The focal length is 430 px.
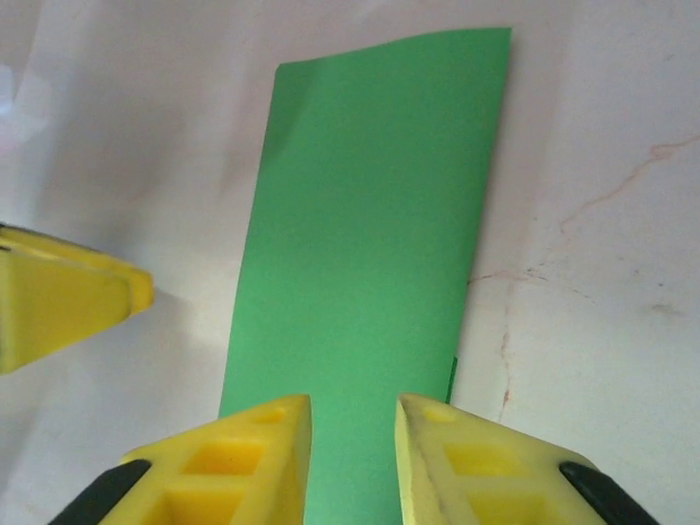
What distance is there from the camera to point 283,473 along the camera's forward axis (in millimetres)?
64

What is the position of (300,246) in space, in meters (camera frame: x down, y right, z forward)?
(-0.006, -0.018, 0.167)

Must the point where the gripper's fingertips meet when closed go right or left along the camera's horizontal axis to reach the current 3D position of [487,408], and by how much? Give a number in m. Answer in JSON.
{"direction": "right", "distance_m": 0.039}

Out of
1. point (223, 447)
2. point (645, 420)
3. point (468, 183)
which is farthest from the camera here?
point (468, 183)

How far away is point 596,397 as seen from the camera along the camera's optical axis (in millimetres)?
110

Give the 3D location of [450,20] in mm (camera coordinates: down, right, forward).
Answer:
(-80, 34, 140)

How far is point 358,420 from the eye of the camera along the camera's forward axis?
0.15 m

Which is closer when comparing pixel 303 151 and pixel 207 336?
pixel 303 151

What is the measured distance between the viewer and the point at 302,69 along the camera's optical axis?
0.17 m

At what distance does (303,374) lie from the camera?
0.16 meters

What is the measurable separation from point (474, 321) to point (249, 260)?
9.6cm

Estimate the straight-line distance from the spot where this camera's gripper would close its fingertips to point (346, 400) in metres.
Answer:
0.06

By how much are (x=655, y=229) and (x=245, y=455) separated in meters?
0.11

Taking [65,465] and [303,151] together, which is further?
[65,465]

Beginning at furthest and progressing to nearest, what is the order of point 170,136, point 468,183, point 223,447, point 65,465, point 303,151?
1. point 65,465
2. point 170,136
3. point 303,151
4. point 468,183
5. point 223,447

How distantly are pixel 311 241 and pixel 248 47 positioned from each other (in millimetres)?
97

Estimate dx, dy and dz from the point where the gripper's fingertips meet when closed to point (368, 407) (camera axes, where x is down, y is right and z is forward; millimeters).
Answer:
(16, 6, 52)

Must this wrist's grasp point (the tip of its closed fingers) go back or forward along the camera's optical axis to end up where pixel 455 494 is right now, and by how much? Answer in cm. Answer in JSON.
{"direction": "back", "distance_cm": 3.7}

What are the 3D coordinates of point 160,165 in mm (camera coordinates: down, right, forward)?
(-50, -97, 220)

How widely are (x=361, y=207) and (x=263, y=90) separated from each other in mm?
75

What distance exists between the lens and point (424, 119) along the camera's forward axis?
14.2 cm

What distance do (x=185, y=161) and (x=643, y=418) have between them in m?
0.20

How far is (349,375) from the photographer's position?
0.15 metres

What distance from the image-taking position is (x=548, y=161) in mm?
121

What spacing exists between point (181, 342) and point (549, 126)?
6.88 inches

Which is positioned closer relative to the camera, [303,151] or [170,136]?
[303,151]

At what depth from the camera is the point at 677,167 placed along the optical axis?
0.344 ft
